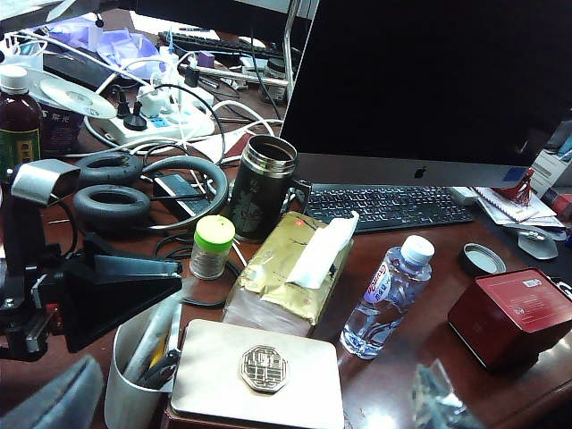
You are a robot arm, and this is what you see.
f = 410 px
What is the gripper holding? The gripper doesn't appear to be holding anything.
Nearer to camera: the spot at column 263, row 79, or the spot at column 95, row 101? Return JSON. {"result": "spot at column 95, row 101"}
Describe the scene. A cluttered dark reddish desk holds a large monitor with a black screen, a keyboard, and a pack of tissues. Around them are a clear water bottle, a dark mug, a green-lidded jar, a red box and a box with an emblem on its lid. Cables and a power strip are tangled toward the back left.
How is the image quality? Somewhat grainy, with bright glare in places
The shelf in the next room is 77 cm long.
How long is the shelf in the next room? The shelf in the next room is 77 cm long.
